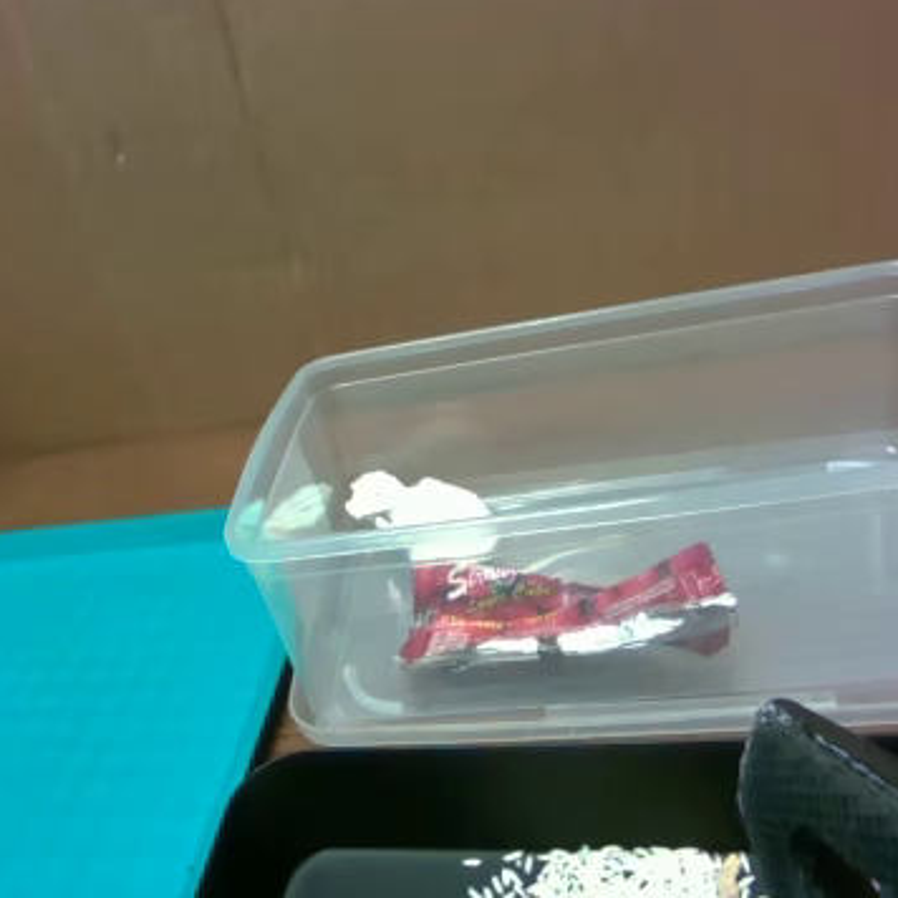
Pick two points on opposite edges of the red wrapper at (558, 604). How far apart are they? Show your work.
Real size ≈ 11.4 cm
Opposite edges: (415, 611), (730, 597)
Apparent size = √((730 − 415)² + (611 − 597)²) = 315 px
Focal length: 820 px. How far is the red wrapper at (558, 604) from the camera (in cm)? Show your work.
Depth = focal length × real size ÷ apparent size = 820 × 11.4 ÷ 315 = 29.7 cm
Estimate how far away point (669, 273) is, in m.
0.565
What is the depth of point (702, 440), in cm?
43.9
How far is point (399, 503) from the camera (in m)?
0.428
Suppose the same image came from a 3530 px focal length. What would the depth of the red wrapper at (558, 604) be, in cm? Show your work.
Depth = focal length × real size ÷ apparent size = 3530 × 11.4 ÷ 315 = 127.8 cm
